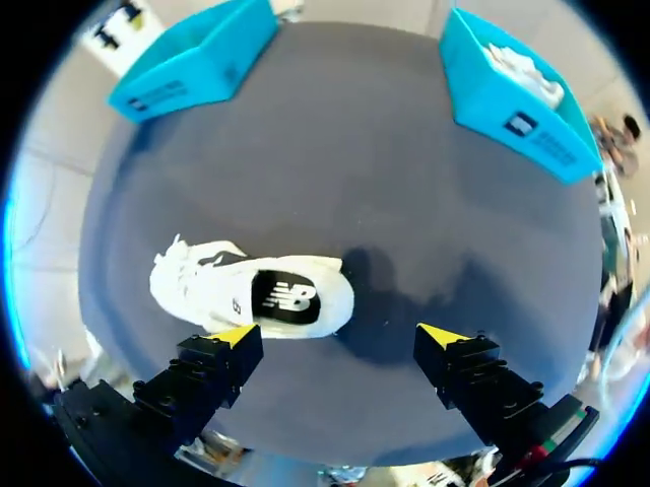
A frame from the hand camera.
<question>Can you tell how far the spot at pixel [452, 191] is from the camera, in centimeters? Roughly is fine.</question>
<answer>27 centimeters</answer>
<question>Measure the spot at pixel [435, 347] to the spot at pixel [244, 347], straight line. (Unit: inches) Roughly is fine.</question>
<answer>4 inches</answer>
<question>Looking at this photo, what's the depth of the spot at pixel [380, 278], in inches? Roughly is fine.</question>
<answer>11 inches</answer>
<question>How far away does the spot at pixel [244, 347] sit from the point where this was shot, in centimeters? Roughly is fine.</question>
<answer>9 centimeters</answer>
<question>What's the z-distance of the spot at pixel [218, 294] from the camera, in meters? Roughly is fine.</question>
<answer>0.18 meters</answer>
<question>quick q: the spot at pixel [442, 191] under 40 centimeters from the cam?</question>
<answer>yes</answer>
